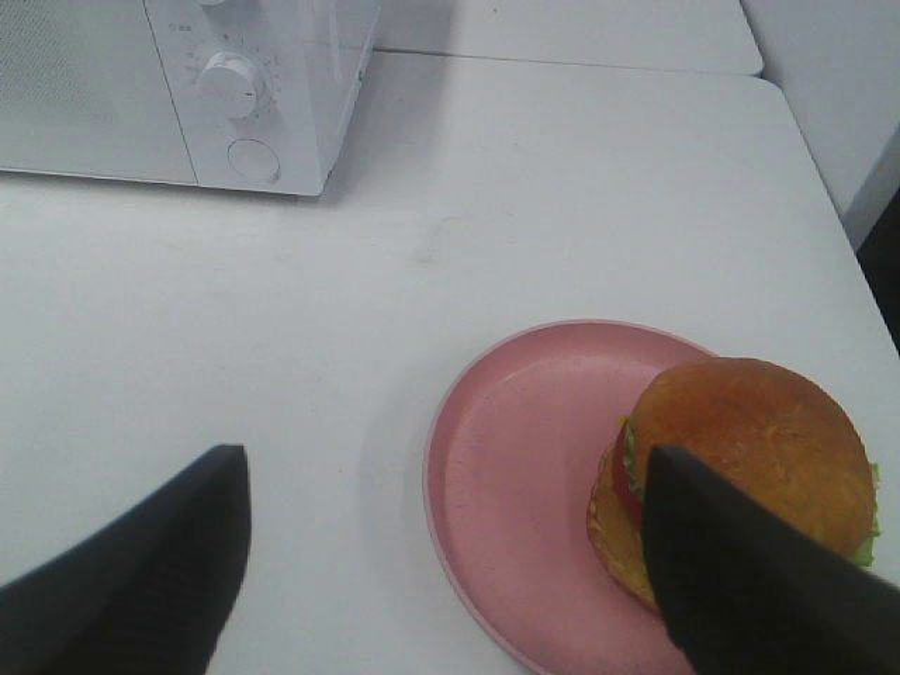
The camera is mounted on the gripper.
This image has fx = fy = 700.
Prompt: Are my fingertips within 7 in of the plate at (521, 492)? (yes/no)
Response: no

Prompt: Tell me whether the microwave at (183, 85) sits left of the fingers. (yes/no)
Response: yes

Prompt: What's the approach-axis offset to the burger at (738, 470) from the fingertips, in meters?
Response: around 0.137 m

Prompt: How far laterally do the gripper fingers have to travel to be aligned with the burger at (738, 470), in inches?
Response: right 4.6 in

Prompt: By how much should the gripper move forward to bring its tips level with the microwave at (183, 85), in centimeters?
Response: around 38.2 cm

